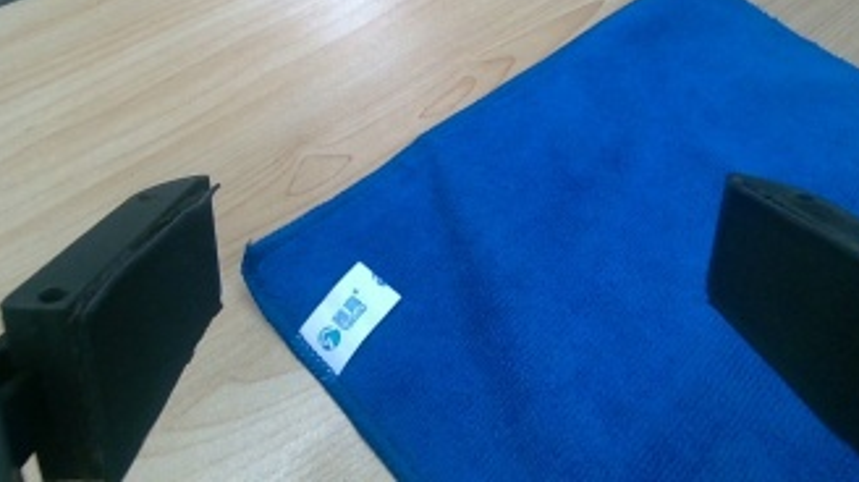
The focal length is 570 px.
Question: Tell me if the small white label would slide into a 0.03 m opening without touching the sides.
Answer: Yes.

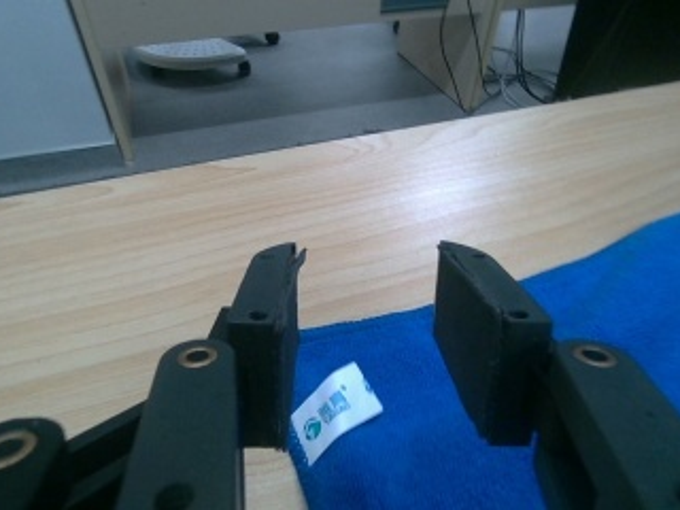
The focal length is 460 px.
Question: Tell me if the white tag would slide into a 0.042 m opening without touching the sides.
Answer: Yes.

